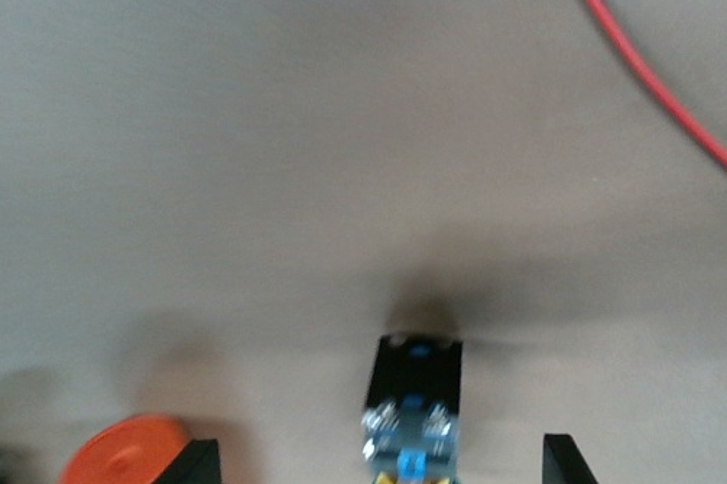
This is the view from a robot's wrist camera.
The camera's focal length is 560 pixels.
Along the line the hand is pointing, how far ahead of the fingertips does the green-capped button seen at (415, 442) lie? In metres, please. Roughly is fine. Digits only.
0.01
